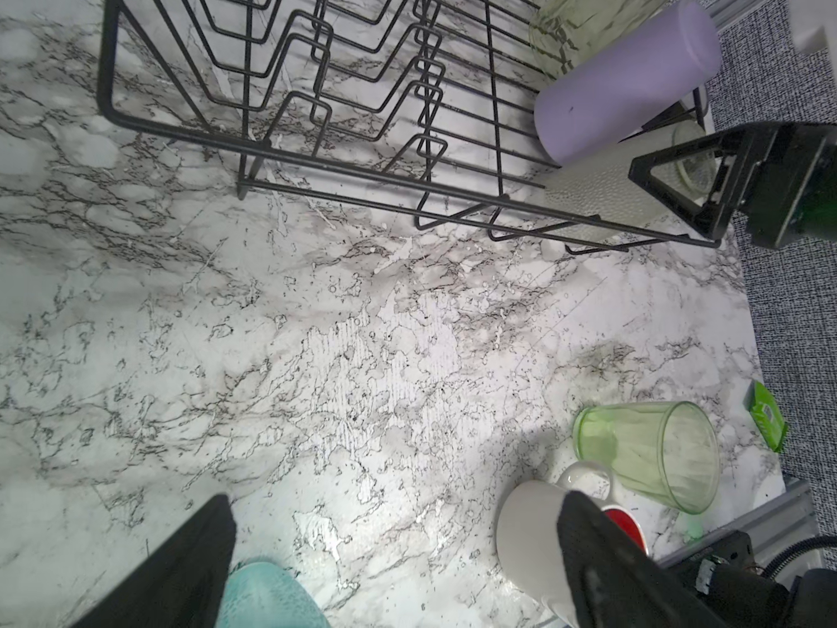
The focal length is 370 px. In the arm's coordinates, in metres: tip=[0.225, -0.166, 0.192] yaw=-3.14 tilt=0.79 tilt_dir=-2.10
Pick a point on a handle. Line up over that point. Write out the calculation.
Handle: pixel (580, 468)
Going straight down, the gripper lands at: (269, 427)
Offset right in the image ≈ 0.262 m
Offset up in the image ≈ -0.044 m
Image right, in the arm's axes = (cos(yaw), sin(yaw)) = (cos(-3.14), sin(-3.14)) = (-1.000, -0.002)
Image up, in the arm's axes = (-sin(yaw), cos(yaw)) = (0.002, -1.000)
Move = offset right × image right + offset up × image up = 0.262 × (-1.000, -0.002) + (-0.044) × (0.002, -1.000) = (-0.262, 0.043) m
Goal = tip + move = (0.225, -0.166) + (-0.262, 0.043) = (-0.037, -0.123) m
Distance to move = √((-0.262)² + 0.043²) = 0.266 m
Lined up already (within 0.02 m)? 0.266 ≥ 0.02, so no
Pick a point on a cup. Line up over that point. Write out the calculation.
Cup: pixel (654, 440)
Going straight down, the gripper lands at: (269, 427)
Offset right in the image ≈ 0.280 m
Offset up in the image ≈ -0.016 m
Image right, in the arm's axes = (cos(yaw), sin(yaw)) = (cos(-3.14), sin(-3.14)) = (-1.000, -0.002)
Image up, in the arm's axes = (-sin(yaw), cos(yaw)) = (0.002, -1.000)
Move = offset right × image right + offset up × image up = 0.280 × (-1.000, -0.002) + (-0.016) × (0.002, -1.000) = (-0.280, 0.015) m
Goal = tip + move = (0.225, -0.166) + (-0.280, 0.015) = (-0.055, -0.151) m
Distance to move = √((-0.280)² + 0.015²) = 0.280 m
Lined up already (within 0.02 m)? 0.280 ≥ 0.02, so no
